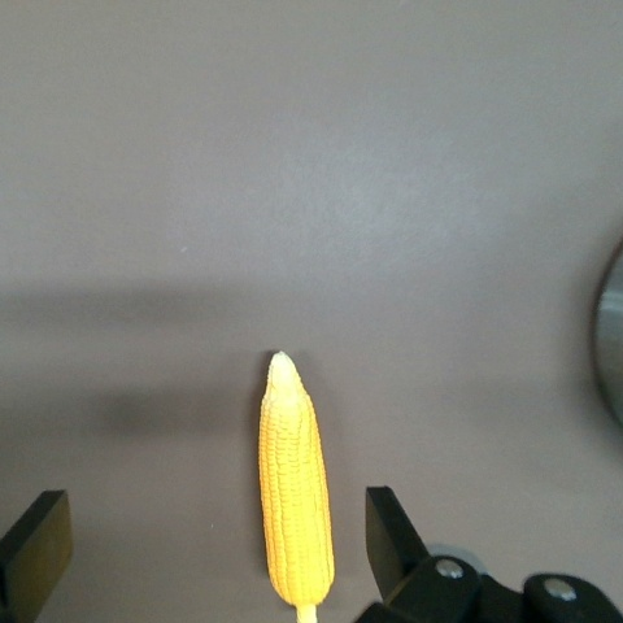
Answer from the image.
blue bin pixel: No blue bin in view
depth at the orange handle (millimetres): Not in frame
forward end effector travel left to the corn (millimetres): 161
